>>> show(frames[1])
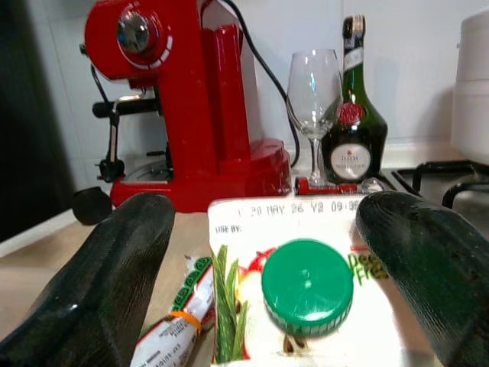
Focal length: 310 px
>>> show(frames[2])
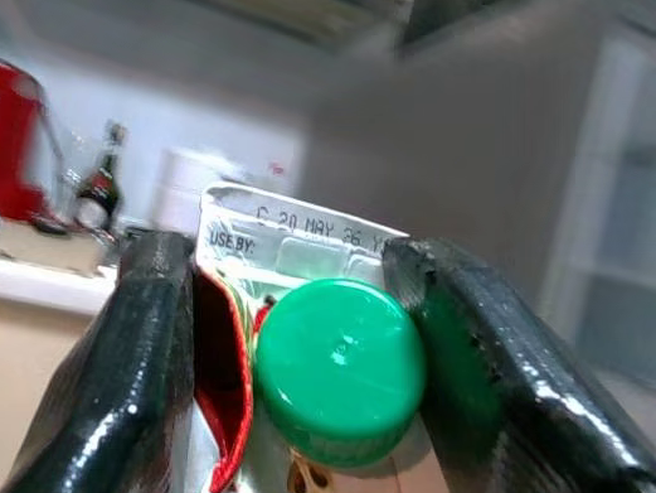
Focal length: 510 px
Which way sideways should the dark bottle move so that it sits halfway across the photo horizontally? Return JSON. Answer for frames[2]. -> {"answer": "right"}
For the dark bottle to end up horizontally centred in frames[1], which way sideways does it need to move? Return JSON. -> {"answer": "left"}
